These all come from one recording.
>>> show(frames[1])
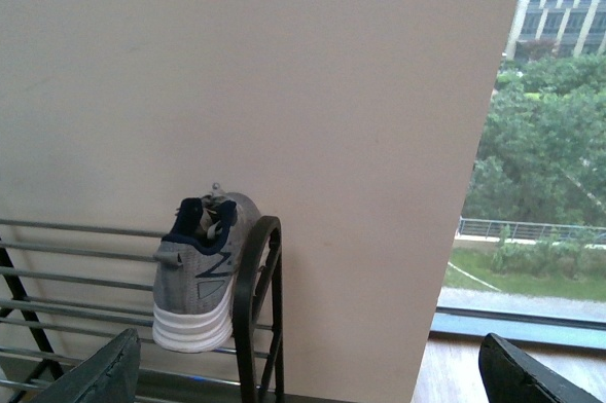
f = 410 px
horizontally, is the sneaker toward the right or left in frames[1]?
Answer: left
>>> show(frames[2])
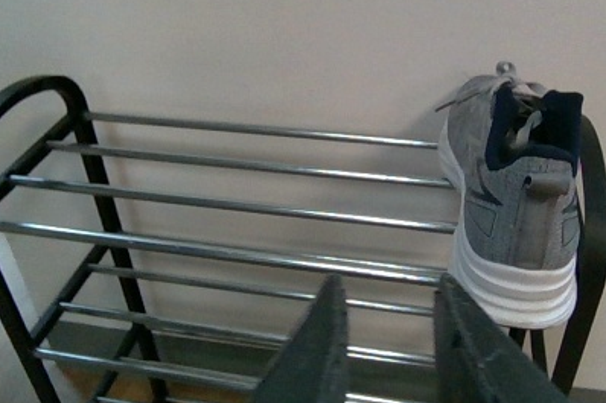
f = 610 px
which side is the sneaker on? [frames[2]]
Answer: right
